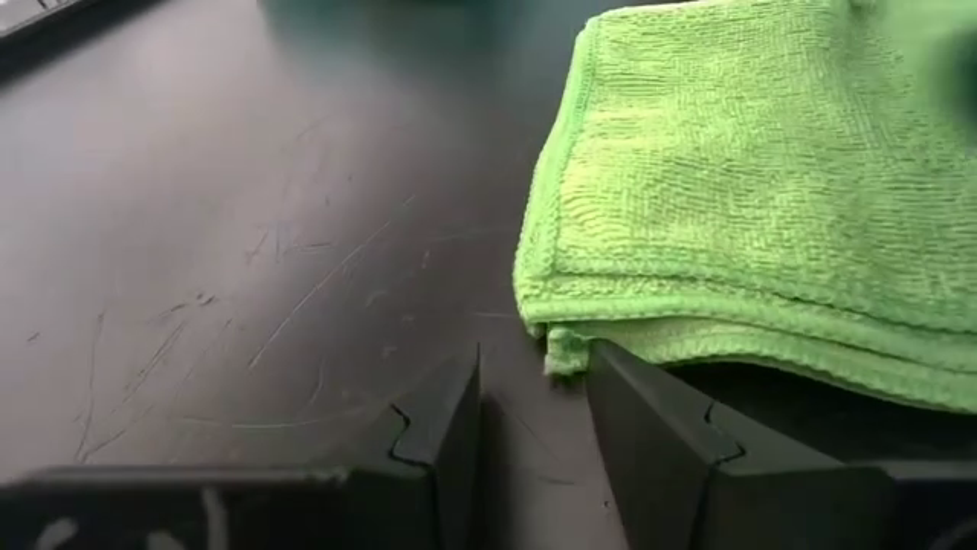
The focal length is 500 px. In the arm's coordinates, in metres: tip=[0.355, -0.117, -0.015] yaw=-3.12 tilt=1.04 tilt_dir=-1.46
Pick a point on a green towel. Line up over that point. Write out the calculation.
Green towel: pixel (751, 223)
Spot straight below the gripper: (538, 365)
Offset right in the picture ≈ 0.049 m
Offset up in the picture ≈ 0.022 m
Picture right, in the arm's axes = (cos(yaw), sin(yaw)) = (cos(-3.12), sin(-3.12)) = (-1.000, -0.022)
Picture up, in the arm's axes = (-sin(yaw), cos(yaw)) = (0.022, -1.000)
Move = offset right × picture right + offset up × picture up = 0.049 × (-1.000, -0.022) + 0.022 × (0.022, -1.000) = (-0.049, -0.023) m
Goal = tip + move = (0.355, -0.117) + (-0.049, -0.023) = (0.306, -0.140) m
Distance to move = √((-0.049)² + (-0.023)²) = 0.054 m
Already lined up (within 0.02 m)? 0.054 ≥ 0.02, so no
